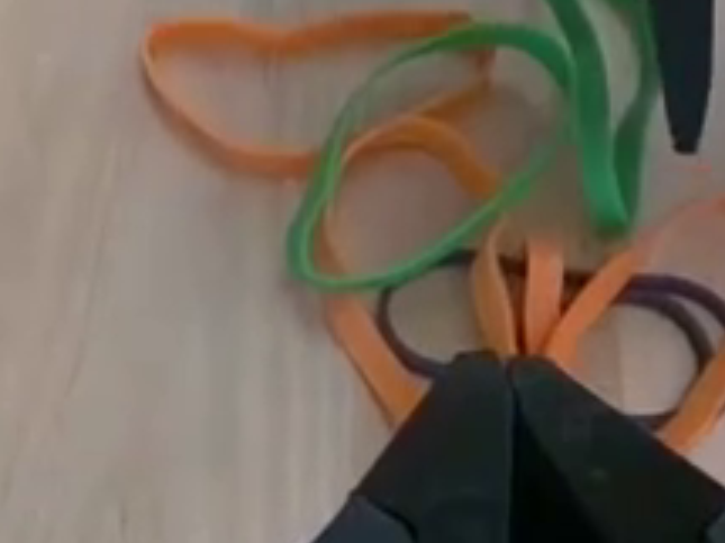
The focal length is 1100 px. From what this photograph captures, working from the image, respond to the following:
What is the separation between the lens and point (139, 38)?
0.220m

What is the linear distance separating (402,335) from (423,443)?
10.7 cm

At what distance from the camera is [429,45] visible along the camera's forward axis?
226 mm

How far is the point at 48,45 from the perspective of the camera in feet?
0.711

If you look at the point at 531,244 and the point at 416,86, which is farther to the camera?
the point at 416,86

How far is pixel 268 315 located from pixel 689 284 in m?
0.079

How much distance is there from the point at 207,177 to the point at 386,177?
0.111ft

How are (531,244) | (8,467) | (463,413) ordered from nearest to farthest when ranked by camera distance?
(463,413) → (8,467) → (531,244)

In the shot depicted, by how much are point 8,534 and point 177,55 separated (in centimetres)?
9.8

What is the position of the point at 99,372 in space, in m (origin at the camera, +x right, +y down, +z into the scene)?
(-0.043, 0.017, 0.184)

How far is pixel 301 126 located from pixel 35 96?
51mm

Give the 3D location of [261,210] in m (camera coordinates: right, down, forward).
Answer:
(-0.019, -0.011, 0.203)

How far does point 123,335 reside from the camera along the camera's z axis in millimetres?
187

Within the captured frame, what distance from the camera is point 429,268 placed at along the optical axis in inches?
7.87

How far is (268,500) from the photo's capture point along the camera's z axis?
17.6cm

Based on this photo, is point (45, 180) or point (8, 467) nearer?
point (8, 467)

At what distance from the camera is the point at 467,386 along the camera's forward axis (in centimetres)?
9.9

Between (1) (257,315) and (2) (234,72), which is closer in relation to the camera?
(1) (257,315)

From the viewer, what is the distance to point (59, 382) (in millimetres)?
182

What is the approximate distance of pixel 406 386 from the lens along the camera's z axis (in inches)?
7.35

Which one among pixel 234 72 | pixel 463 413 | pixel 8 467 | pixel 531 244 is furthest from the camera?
pixel 234 72

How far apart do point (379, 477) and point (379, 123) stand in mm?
144

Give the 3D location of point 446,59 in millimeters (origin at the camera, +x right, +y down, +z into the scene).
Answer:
(18, -45, 227)
